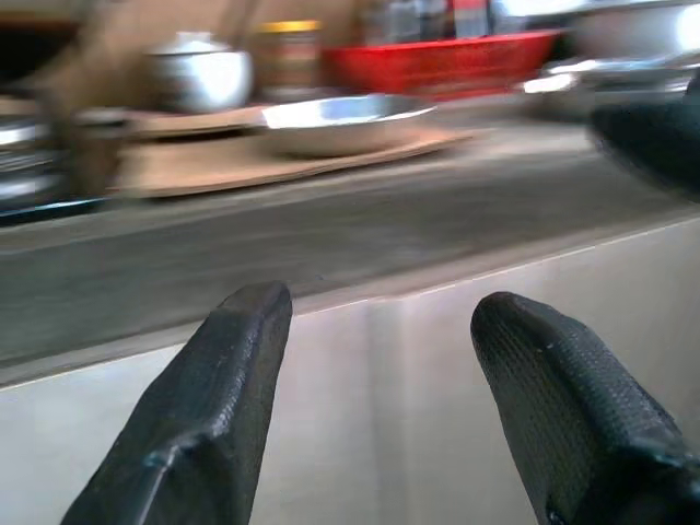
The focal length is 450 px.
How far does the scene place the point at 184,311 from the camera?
0.977ft

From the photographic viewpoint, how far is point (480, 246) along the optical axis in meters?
0.37

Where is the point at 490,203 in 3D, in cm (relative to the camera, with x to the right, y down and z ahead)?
(10.7, -4.6, 34.8)

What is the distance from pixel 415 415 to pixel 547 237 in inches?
8.26

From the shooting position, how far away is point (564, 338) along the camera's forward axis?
0.234ft

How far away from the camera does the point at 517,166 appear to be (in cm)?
33.8

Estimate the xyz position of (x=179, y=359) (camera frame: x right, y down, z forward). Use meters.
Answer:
(-0.026, 0.015, 0.068)

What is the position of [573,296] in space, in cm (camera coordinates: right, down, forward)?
(22.0, 3.5, 44.3)

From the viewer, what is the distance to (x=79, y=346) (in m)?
0.28

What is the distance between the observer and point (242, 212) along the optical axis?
0.911 ft

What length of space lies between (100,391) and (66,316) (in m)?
0.07

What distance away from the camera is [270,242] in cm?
29.5

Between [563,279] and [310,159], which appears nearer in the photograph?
[310,159]

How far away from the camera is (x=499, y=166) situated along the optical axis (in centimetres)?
33.2

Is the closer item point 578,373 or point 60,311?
point 578,373

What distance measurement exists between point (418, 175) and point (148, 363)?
0.23 meters

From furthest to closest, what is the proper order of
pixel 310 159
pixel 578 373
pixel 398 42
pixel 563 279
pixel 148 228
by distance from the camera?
pixel 398 42, pixel 563 279, pixel 310 159, pixel 148 228, pixel 578 373

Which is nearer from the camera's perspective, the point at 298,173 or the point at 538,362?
the point at 538,362

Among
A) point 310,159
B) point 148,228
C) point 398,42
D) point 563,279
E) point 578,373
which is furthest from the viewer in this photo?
point 398,42

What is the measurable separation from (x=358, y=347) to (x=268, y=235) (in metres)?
0.13

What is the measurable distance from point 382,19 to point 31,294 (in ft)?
1.94

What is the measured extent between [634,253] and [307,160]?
344 millimetres

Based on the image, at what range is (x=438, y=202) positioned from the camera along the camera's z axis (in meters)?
0.33
